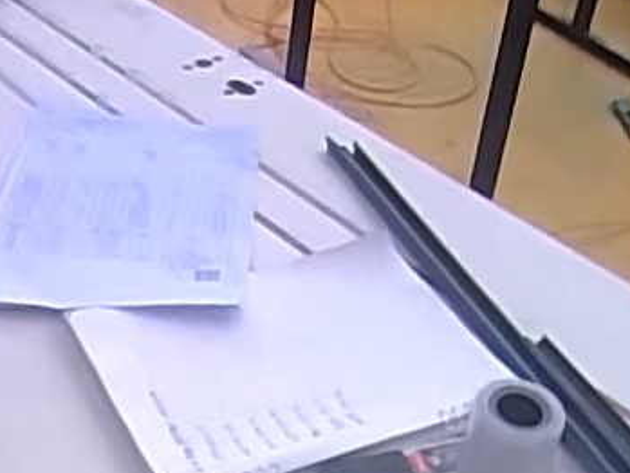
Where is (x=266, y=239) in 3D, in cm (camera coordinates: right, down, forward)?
(-3.9, 0.2, 88.8)

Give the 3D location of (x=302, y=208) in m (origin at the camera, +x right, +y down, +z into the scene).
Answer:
(-0.011, -0.023, 0.934)

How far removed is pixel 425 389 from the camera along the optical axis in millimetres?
742

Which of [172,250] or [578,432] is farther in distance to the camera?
[172,250]

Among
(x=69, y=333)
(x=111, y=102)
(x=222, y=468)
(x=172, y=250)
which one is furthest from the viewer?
(x=111, y=102)

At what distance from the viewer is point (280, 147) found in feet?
3.31

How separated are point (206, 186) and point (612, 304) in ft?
1.12

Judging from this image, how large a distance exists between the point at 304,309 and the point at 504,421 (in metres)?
0.24

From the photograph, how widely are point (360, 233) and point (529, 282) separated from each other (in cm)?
13.6

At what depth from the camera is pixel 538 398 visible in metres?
0.61

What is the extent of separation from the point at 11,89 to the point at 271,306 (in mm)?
401

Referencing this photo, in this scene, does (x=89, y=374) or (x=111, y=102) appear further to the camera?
(x=111, y=102)

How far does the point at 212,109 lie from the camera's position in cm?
106.7

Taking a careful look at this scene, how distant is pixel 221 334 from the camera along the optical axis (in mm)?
782

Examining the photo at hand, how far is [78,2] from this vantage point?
1.22 metres

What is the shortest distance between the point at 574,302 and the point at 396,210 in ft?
0.53

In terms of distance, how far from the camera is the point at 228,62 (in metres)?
1.13

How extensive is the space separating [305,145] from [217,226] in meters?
0.15

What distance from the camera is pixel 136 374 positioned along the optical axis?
2.396 ft

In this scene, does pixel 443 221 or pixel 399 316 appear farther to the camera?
pixel 443 221

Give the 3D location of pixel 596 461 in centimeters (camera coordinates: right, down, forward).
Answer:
(17.8, 14.2, 72.1)

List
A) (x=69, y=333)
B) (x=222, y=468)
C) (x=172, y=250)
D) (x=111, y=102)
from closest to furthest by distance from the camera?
(x=222, y=468) < (x=69, y=333) < (x=172, y=250) < (x=111, y=102)

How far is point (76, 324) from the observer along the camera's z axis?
2.543 ft
